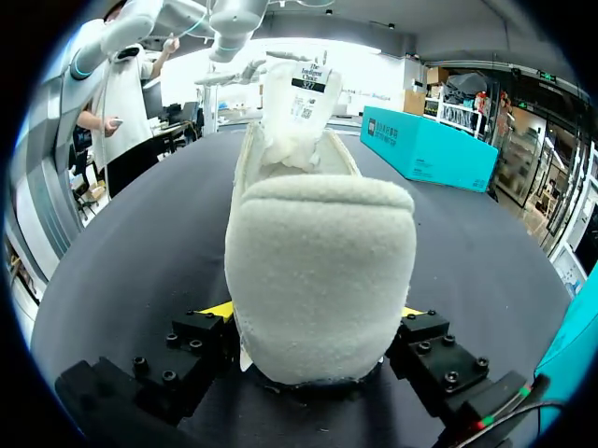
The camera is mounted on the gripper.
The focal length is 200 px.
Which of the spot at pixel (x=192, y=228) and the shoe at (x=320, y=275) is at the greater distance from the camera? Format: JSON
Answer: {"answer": "spot at pixel (x=192, y=228)"}
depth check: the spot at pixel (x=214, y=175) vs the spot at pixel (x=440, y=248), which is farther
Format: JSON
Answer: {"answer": "spot at pixel (x=214, y=175)"}
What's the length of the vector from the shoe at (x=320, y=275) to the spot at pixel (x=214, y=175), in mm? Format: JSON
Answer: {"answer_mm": 361}
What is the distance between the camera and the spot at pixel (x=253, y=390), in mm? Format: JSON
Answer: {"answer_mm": 86}
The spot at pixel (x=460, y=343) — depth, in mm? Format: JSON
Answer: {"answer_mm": 107}
